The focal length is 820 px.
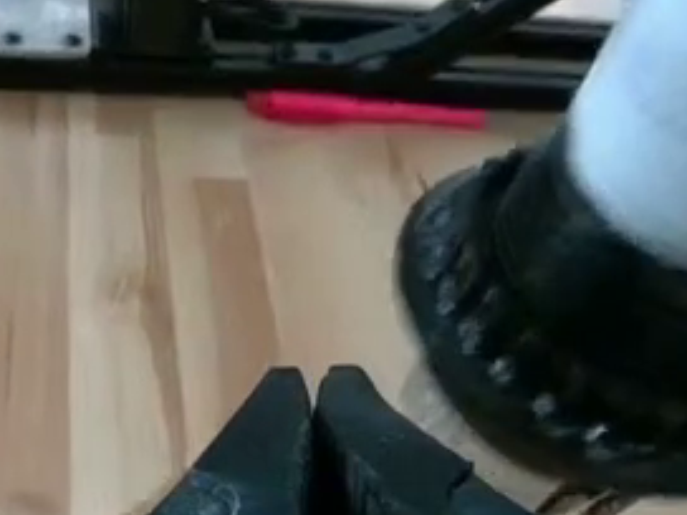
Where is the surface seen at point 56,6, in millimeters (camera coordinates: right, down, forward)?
(-157, -138, 432)

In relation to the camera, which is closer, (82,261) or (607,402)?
(607,402)

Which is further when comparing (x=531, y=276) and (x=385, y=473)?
(x=531, y=276)

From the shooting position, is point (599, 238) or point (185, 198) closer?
point (599, 238)

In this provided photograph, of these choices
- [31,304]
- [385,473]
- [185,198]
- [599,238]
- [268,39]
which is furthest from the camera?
[268,39]

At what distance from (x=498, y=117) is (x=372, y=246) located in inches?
5.74

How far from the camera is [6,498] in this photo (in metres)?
0.275

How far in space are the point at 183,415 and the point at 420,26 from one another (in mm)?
262

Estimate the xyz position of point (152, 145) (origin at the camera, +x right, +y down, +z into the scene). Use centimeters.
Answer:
(-9.9, -5.8, 41.4)

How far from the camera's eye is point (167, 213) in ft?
1.265

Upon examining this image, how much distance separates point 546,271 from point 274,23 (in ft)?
1.122

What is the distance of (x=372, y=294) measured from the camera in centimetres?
38.4

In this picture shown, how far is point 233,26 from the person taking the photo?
466 mm

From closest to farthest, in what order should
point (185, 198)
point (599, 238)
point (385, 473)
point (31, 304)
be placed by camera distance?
point (385, 473) → point (599, 238) → point (31, 304) → point (185, 198)

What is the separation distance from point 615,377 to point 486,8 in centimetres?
31.9

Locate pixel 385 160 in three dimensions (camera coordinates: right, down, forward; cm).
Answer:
(2.1, -5.3, 45.1)

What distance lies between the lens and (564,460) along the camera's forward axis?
0.179 metres

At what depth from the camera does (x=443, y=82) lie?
482 millimetres

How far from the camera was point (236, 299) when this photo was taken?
361 mm

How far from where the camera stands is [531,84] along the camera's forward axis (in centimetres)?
50.2

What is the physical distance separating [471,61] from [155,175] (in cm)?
21.1

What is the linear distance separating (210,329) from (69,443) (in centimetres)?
7.9

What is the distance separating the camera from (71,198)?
14.81 inches
